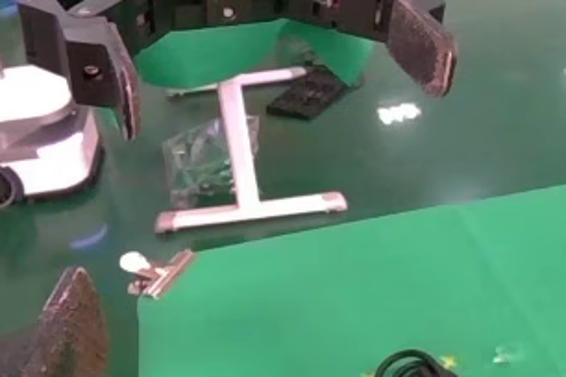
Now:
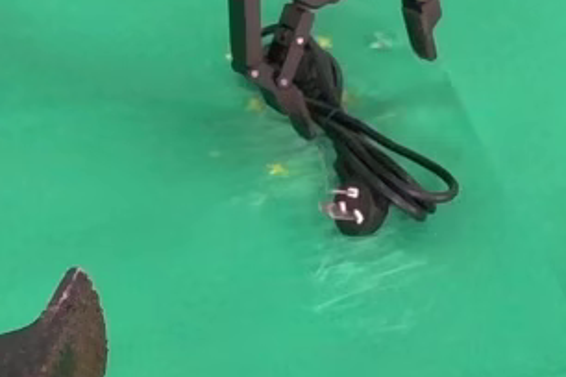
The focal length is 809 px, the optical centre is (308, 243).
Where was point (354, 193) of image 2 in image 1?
out of view
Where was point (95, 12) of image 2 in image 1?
[241, 351]
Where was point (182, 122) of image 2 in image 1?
out of view
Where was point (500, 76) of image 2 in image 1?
out of view
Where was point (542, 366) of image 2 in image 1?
out of view
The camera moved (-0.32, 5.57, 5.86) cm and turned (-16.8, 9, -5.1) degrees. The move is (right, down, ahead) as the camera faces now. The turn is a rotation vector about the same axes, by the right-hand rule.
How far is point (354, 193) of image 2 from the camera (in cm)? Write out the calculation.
Match in image 1: out of view, so can't triangulate
Depth by eye ≈ 47.2 cm
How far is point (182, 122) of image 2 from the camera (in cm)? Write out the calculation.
Match in image 1: out of view, so can't triangulate
Depth by eye ≈ 53.0 cm
